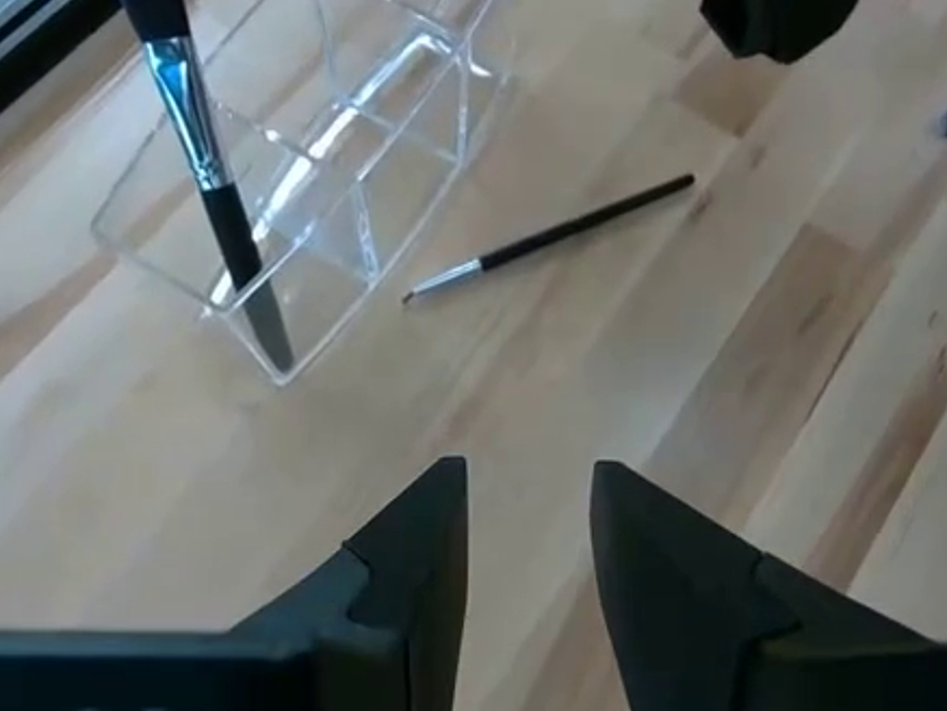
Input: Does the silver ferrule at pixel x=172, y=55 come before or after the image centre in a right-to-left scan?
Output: after
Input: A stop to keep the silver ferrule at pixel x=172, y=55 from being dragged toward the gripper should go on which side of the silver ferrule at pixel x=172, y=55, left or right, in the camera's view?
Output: right
